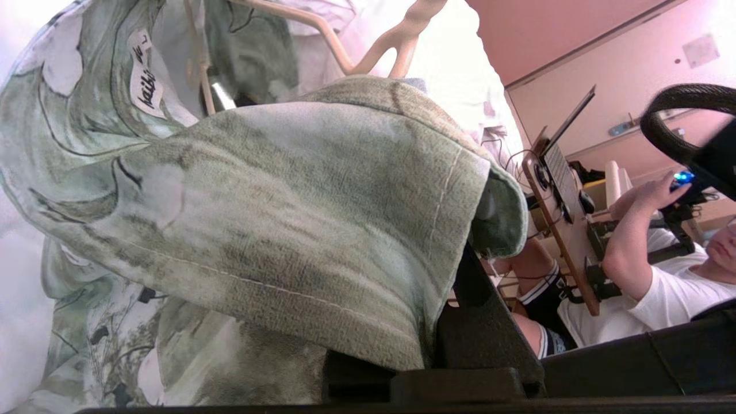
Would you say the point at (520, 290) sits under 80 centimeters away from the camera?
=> Nope.
